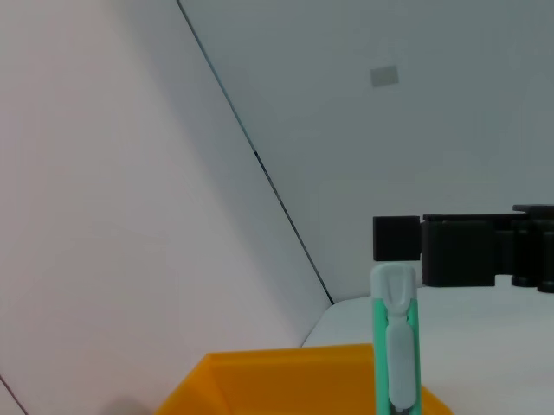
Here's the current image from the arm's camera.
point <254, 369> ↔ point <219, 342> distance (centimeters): 14
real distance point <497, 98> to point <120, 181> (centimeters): 38
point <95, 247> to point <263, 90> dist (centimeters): 28
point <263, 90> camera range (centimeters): 64
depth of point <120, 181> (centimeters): 52
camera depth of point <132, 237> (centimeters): 52
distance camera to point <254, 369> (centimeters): 44
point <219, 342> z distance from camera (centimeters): 57
